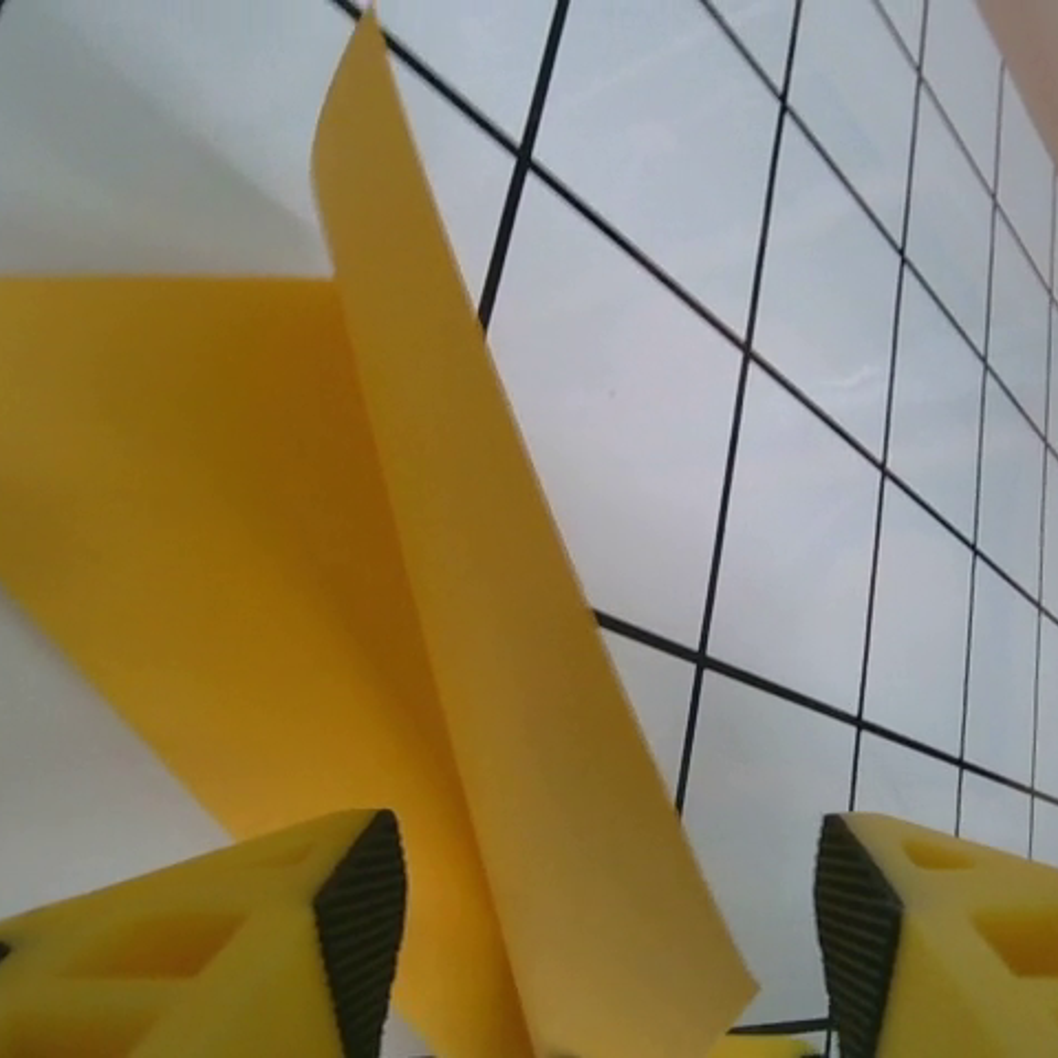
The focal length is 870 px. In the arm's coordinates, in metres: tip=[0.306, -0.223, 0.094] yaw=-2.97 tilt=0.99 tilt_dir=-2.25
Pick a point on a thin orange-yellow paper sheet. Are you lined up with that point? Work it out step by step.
Thin orange-yellow paper sheet: at (256, 494)
Where the gripper would land, going straight down: (241, 774)
Gap right in the image: about 0.000 m
Gap up in the image: about 0.049 m
Image right, in the arm's axes = (cos(yaw), sin(yaw)) = (cos(-2.97), sin(-2.97)) = (-0.985, -0.171)
Image up, in the arm's axes = (-sin(yaw), cos(yaw)) = (0.171, -0.985)
Move = gap right * image right + gap up * image up = 0.000 * (-0.985, -0.171) + 0.049 * (0.171, -0.985) = (0.008, -0.048) m
Goal = tip + move = (0.306, -0.223) + (0.008, -0.048) = (0.314, -0.271) m
Distance to move = sqrt(0.008^2 + (-0.048)^2) = 0.049 m
Lined up (within 0.02 m)? 0.049 >= 0.02, so no
